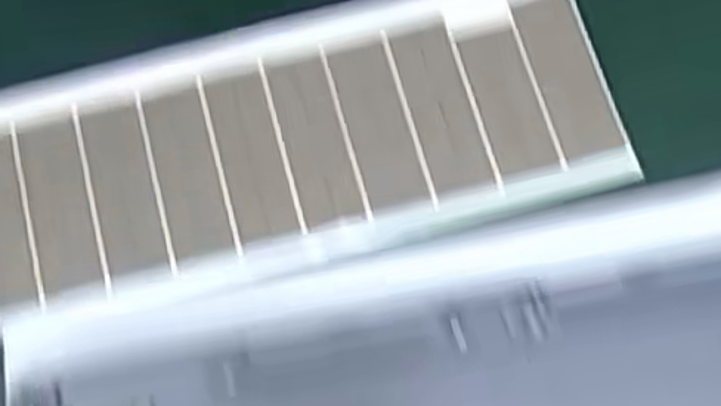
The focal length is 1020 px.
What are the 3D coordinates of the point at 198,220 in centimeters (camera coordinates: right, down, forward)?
(-5.3, 0.6, 33.3)

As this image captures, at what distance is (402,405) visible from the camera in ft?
0.87

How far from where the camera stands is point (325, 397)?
0.869 ft

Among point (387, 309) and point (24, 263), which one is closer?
point (387, 309)

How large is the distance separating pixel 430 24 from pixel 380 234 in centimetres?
7.6

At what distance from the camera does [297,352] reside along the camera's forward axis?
0.27 metres

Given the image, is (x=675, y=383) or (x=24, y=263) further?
(x=24, y=263)

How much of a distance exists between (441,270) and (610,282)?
0.143 ft

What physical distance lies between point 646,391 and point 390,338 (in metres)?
0.07

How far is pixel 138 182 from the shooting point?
1.101 feet

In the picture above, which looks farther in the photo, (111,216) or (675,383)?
(111,216)

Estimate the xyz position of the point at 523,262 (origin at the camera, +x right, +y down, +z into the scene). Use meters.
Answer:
(0.043, 0.015, 0.274)

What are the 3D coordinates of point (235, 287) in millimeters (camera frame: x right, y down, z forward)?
(-35, 23, 282)

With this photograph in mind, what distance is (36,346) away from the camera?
0.892 feet

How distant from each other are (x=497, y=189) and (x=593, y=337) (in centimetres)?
7.9

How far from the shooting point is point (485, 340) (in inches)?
10.56

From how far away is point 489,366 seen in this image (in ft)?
0.87

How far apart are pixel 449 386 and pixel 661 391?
2.06 inches

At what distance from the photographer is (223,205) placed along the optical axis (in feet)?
1.10

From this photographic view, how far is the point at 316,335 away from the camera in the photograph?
270 mm
